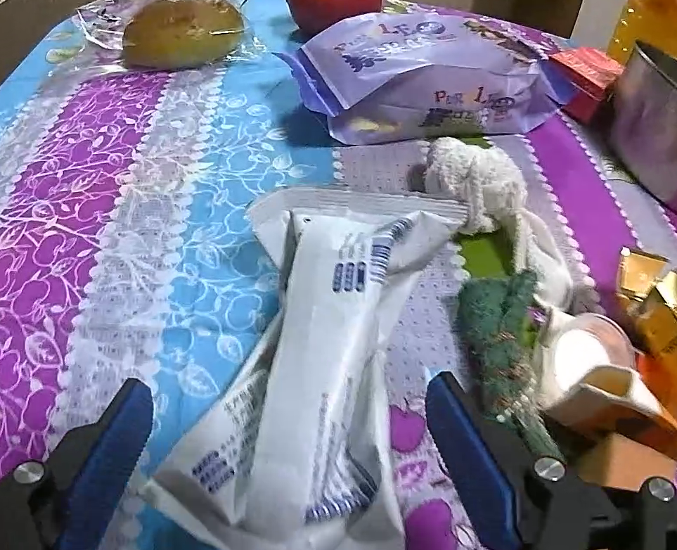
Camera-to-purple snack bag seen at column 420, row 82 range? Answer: 8.4 in
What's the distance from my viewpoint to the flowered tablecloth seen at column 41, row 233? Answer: 6.9 in
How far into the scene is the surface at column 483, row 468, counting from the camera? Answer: 3.2 in
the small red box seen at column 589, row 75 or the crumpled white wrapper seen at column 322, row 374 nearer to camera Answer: the crumpled white wrapper
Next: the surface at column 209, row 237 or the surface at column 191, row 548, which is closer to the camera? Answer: the surface at column 191, row 548
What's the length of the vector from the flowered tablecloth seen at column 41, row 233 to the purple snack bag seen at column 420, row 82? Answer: 8.3 in
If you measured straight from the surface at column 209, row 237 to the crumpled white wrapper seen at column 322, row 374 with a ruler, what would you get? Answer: 3.8 in
